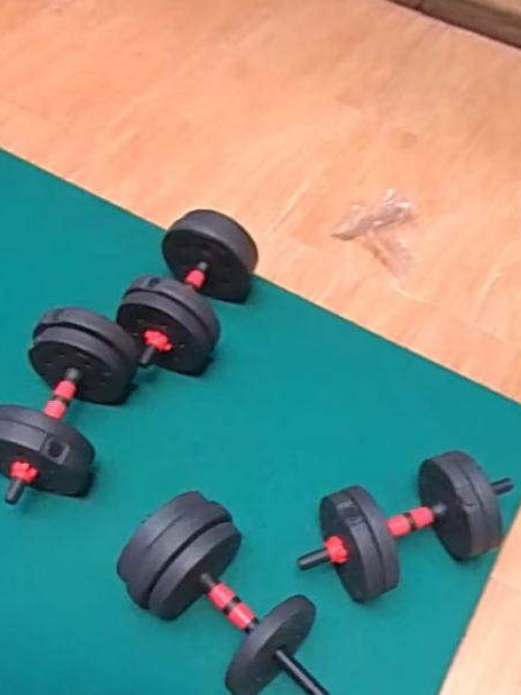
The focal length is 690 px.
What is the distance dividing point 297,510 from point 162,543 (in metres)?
0.30

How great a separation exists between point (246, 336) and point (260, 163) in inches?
21.63

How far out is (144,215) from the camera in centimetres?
163.1

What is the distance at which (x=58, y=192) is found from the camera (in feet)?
5.61

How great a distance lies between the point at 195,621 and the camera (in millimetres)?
1071

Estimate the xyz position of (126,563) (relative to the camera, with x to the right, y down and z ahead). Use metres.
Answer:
(-0.202, 0.330, 1.014)

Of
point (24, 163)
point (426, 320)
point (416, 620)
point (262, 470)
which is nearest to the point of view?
point (416, 620)

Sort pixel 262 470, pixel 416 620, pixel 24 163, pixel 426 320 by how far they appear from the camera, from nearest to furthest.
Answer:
pixel 416 620 < pixel 262 470 < pixel 426 320 < pixel 24 163

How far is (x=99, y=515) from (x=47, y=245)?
792mm

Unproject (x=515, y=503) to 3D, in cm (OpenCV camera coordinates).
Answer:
(47.1, 29.0, 123.3)

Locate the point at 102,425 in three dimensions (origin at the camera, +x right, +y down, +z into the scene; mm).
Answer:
(-299, 153, 1300)

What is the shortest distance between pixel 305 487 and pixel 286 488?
0.03 meters

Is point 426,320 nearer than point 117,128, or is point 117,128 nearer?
point 426,320

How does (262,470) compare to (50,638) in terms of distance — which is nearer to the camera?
(50,638)

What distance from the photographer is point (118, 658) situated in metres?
1.07

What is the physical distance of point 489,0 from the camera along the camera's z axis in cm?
207.0

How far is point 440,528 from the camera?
3.638 ft

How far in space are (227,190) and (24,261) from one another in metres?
0.54

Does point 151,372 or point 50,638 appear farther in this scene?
point 151,372

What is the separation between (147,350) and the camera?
129.9 cm

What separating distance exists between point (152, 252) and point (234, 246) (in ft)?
1.06

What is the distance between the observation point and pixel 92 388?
1309 mm

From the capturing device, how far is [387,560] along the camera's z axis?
3.330ft
